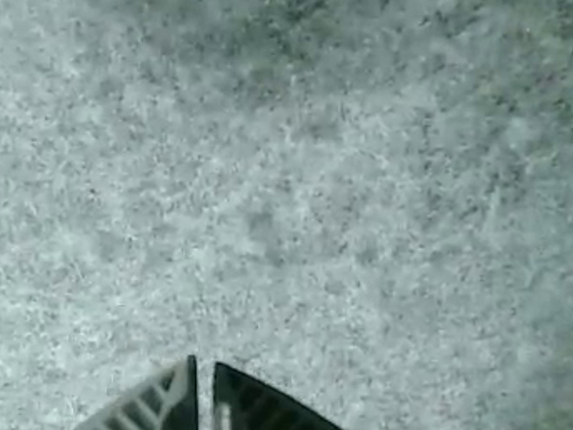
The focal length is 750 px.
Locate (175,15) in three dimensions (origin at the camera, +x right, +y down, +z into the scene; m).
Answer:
(-0.023, -0.041, 0.158)

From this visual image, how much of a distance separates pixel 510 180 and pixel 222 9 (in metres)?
0.081

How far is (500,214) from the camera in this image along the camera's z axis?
189 millimetres

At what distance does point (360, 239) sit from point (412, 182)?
0.019 metres

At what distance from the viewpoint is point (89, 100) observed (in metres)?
0.163

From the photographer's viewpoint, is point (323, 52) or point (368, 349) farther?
point (368, 349)

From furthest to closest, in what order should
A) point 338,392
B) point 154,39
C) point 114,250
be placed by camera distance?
1. point 338,392
2. point 114,250
3. point 154,39

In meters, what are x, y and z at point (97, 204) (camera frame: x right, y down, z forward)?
(-0.044, -0.003, 0.173)

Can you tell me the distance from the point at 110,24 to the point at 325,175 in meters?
0.059

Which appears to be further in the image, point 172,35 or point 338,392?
point 338,392

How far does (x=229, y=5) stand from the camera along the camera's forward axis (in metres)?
0.158

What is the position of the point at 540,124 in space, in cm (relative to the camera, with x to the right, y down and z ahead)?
(5.9, -2.1, 18.0)

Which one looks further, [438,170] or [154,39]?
[438,170]

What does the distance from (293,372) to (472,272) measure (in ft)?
0.176

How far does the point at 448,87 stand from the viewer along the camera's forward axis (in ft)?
0.567

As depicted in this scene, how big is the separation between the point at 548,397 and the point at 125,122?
0.142 meters

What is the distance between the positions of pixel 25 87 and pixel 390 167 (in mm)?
84

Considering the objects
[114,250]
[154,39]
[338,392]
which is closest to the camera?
[154,39]

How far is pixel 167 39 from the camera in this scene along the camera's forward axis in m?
0.159

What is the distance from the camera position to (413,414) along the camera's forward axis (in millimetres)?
211

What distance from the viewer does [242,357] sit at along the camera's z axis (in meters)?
0.198

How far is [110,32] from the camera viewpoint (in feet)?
0.516

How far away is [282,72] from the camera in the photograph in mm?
166
